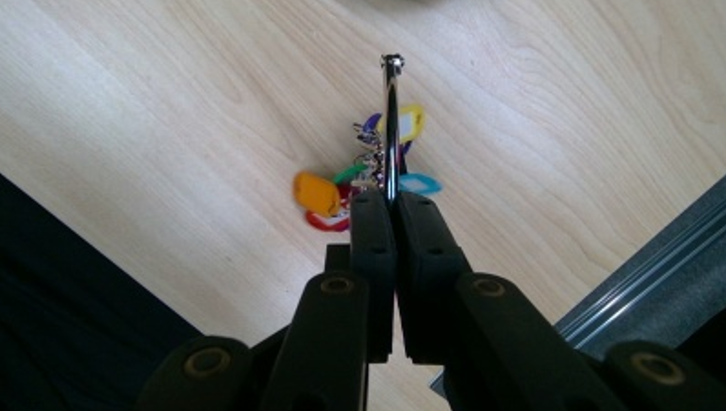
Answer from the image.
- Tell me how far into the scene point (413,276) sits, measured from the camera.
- 7.9 centimeters
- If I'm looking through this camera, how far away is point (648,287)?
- 110.7 centimeters
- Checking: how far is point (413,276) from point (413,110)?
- 19.4 centimeters
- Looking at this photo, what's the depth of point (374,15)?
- 24.3 centimeters
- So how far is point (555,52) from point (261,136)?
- 19.8 centimeters
